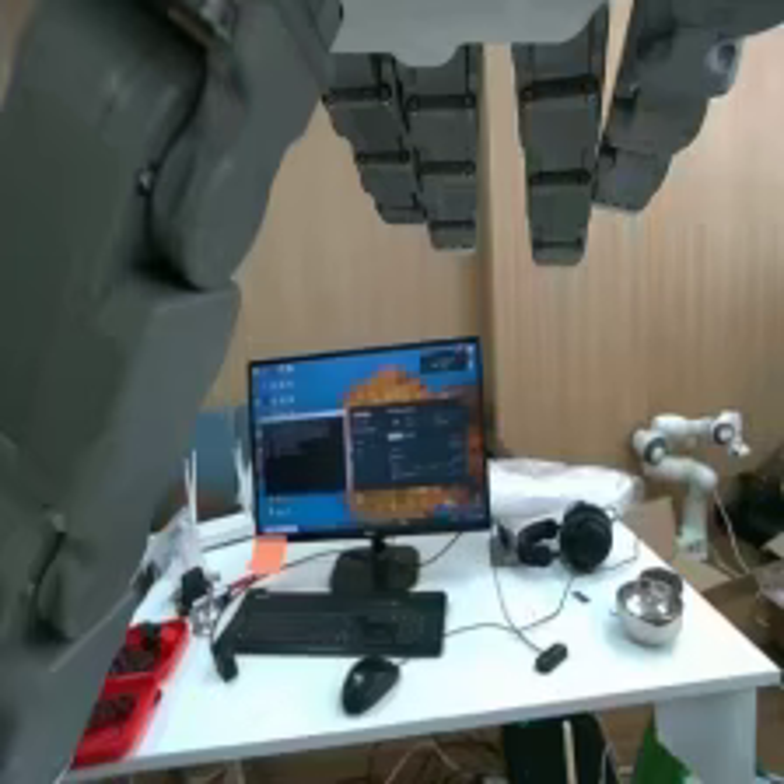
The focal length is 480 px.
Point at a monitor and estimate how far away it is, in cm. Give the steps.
Position in the image: (376, 446)
Endpoints: (252, 458), (483, 443)
Size in pixels = √((483 − 252)² + (458 − 443)²) = 231 px
True size ≈ 53.4 cm
Depth = focal length × true size / size in pixels = 480 × 53.4 / 231 = 111.0 cm
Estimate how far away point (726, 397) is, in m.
2.721
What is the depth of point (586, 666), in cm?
79.0
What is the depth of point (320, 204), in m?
2.688
